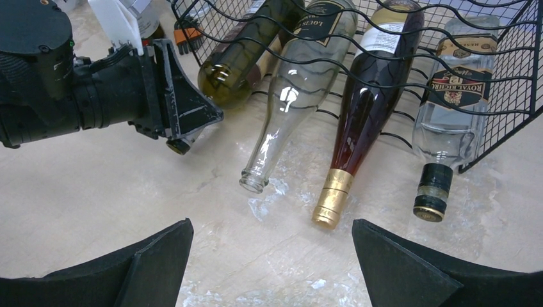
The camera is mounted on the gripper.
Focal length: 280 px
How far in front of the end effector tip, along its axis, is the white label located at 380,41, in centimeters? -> About 26.9 centimeters, forward only.
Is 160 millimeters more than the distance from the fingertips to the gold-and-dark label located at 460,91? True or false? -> False
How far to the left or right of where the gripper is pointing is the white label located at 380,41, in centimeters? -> 13.6 centimeters right to line up with the white label located at 380,41.
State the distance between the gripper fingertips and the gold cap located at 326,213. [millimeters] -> Approximately 164 millimeters.
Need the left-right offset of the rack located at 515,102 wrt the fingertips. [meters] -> Approximately 0.338 meters right.
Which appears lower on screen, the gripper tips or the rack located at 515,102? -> In the shot, the gripper tips appear lower than the rack located at 515,102.
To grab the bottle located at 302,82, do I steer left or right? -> right
